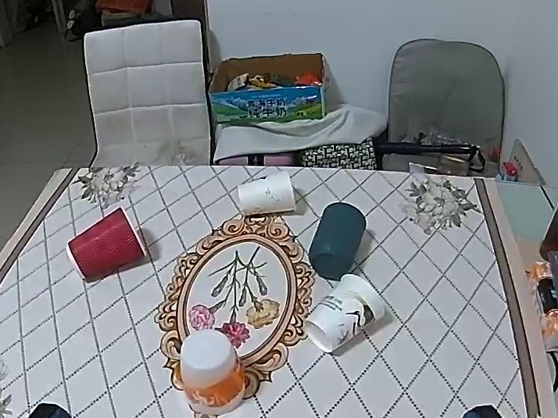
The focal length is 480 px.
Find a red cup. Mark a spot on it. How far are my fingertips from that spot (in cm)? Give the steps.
Where the fingertips would meet: at (268, 406), depth ≈ 12.9 cm
Red cup: at (106, 242), depth ≈ 69.5 cm
Forward = object depth - fingertip depth = 69.5 - 12.9 = 56.6 cm
Right of the fingertips ≈ -23.7 cm
Down from the fingertips ≈ -8.3 cm
Straight-line distance = sqrt(forward^2 + right^2 + down^2) = sqrt(56.6^2 + (-23.7)^2 + (-8.3)^2) = 61.9 cm
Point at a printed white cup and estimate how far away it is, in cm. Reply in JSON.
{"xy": [343, 312], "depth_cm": 59.4}
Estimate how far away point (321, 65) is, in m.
1.436
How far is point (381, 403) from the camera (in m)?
0.563
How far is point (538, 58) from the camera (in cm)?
110.4
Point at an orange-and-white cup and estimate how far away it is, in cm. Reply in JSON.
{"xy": [212, 369], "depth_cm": 51.2}
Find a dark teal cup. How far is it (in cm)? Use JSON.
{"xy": [337, 230], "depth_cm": 70.0}
